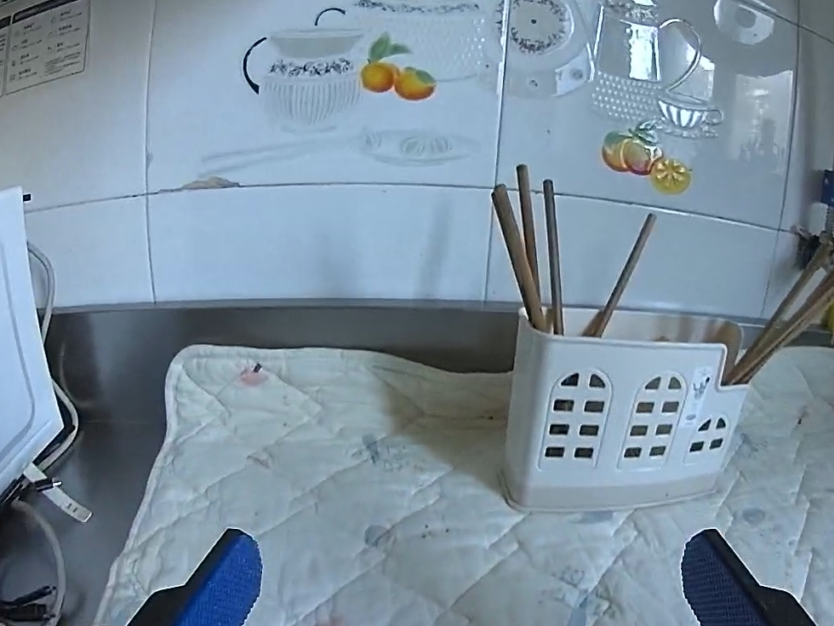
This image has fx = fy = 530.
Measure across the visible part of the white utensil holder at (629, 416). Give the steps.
True size ≈ 15.6 cm
Edge pixels: (625, 312), (625, 508)
Size in the image = 508 - 312 = 196 px
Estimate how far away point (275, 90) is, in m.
0.384
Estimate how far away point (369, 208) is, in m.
0.446
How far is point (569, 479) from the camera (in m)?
0.387
